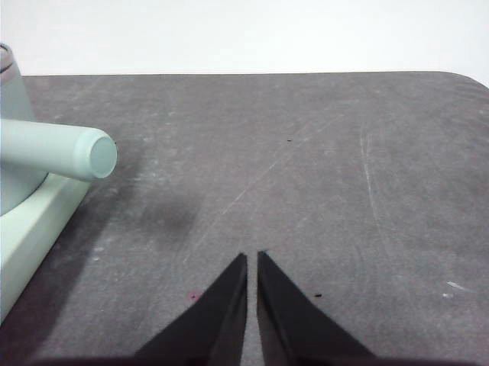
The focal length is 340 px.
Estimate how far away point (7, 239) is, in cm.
21.8
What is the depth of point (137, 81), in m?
0.640
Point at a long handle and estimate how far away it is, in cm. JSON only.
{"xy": [73, 152], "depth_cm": 18.9}
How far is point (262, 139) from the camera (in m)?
0.449
